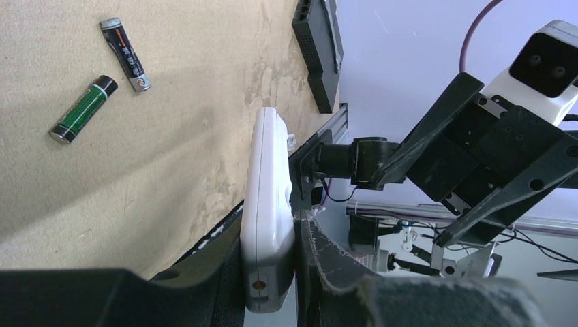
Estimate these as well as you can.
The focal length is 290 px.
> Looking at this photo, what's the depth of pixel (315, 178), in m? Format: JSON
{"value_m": 0.526}
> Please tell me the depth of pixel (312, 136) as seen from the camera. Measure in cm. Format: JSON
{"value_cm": 53.9}
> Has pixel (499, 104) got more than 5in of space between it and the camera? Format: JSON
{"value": true}
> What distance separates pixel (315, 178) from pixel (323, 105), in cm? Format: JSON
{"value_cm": 14.1}
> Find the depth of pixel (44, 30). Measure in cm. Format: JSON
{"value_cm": 13.9}
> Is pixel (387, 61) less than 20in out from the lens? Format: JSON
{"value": false}
